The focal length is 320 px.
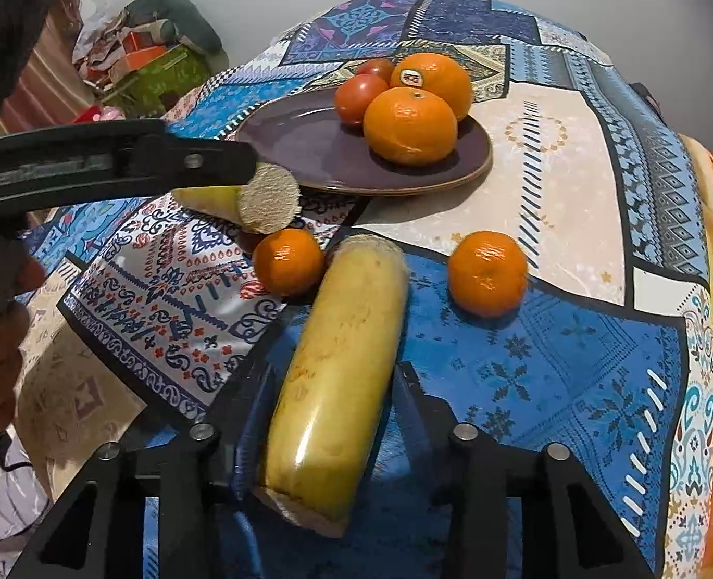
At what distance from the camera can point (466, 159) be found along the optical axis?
7.91 inches

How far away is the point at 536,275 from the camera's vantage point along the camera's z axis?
0.487 feet

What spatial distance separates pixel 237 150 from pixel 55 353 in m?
0.158

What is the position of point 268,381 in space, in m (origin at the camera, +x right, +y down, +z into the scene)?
(-0.029, 0.031, 0.101)

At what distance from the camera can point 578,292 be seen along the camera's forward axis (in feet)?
0.455

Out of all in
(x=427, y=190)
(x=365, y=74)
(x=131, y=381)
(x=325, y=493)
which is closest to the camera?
(x=325, y=493)

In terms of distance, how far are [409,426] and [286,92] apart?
0.413 metres

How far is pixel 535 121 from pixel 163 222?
305 mm

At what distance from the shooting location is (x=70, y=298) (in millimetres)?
160

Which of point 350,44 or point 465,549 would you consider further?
point 350,44

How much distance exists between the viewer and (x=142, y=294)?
15.5 centimetres

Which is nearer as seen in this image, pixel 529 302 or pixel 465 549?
pixel 465 549

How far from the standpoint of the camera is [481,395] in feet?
0.388

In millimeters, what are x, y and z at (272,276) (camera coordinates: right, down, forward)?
(-38, -6, 143)

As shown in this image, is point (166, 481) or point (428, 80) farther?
point (428, 80)

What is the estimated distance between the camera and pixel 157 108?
109.4 centimetres

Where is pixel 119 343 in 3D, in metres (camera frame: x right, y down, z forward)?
(-0.122, 0.028, 0.132)

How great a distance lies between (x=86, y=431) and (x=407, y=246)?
0.624 ft

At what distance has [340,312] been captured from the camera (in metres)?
0.109

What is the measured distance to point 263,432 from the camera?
8.7 cm

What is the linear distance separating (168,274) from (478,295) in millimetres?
164

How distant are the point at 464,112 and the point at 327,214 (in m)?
0.142

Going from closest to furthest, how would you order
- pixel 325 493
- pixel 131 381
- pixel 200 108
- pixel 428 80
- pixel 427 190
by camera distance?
pixel 325 493 → pixel 131 381 → pixel 427 190 → pixel 428 80 → pixel 200 108
